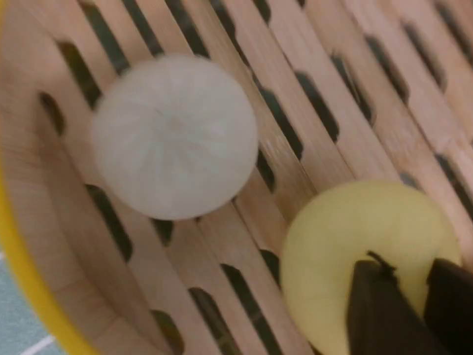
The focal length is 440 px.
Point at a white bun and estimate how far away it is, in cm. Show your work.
Position in the image: (174, 136)
Edge pixels: (133, 66), (216, 208)
Apparent span = sqrt((216 - 133)^2 + (208 - 66)^2) = 164 px
Actual span ≈ 4.9 cm
Depth = focal length * actual span / apparent span = 440 * 4.9 / 164 = 13.1 cm
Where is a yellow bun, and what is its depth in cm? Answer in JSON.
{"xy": [354, 222], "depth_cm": 12.4}
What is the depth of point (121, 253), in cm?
15.8
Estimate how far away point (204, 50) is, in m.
0.16
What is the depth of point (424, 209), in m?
0.12
